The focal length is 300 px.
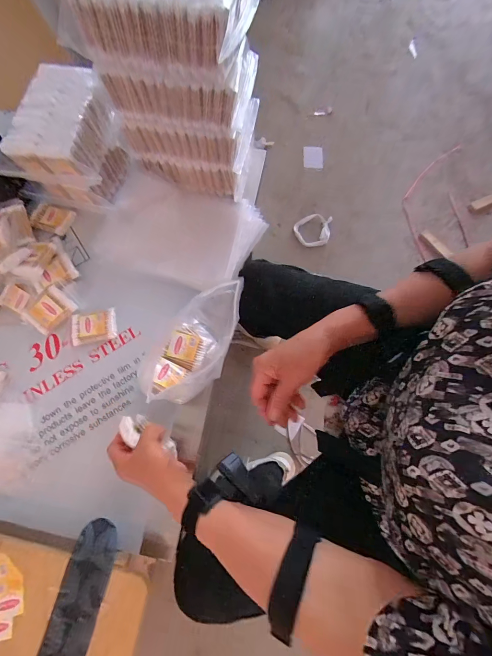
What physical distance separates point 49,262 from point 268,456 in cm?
70.1

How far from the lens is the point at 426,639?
17.4cm

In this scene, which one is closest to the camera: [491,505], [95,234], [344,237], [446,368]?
[491,505]

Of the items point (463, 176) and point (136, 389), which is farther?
point (463, 176)

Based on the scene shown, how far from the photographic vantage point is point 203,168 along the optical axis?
57.0 centimetres

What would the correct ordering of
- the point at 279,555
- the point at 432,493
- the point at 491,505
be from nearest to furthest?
1. the point at 491,505
2. the point at 432,493
3. the point at 279,555

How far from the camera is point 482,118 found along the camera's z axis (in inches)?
46.72

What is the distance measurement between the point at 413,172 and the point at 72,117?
1.201 meters

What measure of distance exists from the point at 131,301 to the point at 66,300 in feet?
0.371

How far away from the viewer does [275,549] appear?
279mm

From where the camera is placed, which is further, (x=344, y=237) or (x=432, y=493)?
(x=344, y=237)

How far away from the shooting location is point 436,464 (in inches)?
7.82

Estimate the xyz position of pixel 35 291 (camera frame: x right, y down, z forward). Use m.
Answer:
(-0.384, -0.066, 0.541)

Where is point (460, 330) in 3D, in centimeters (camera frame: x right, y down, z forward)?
(16.5, 0.2, 22.9)

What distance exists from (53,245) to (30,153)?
15.2 centimetres

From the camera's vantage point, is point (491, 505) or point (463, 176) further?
point (463, 176)

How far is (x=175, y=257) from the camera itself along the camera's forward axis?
1.878 ft

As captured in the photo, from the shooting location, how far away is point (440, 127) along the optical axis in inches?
45.59

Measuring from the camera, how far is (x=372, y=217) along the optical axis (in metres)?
1.128

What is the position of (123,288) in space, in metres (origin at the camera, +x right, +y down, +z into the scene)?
(-0.228, -0.073, 0.550)

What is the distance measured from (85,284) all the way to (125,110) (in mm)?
300

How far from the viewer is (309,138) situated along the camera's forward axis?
52.27 inches

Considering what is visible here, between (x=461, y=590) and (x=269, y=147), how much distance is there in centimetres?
144.5
